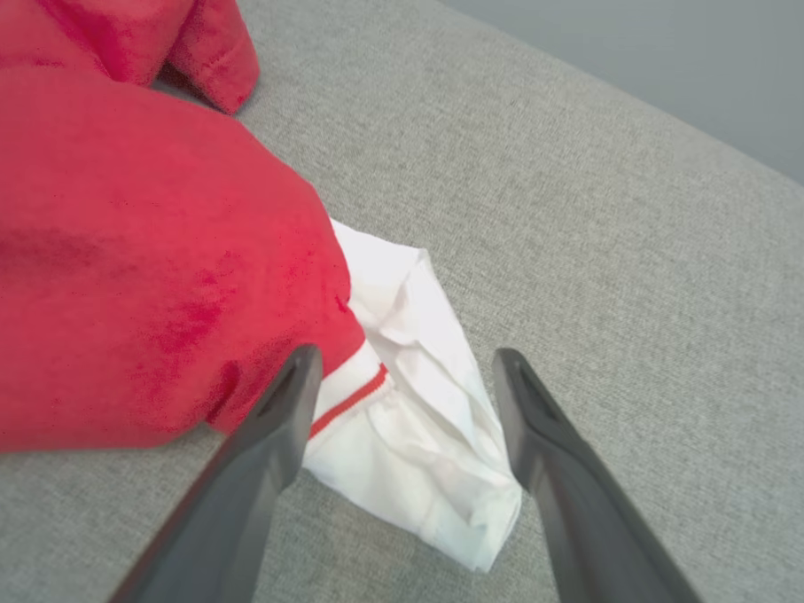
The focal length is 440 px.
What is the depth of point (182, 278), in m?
0.104
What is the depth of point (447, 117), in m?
0.200
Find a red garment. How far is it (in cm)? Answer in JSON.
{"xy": [85, 269], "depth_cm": 9.8}
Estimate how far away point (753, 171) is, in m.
0.229
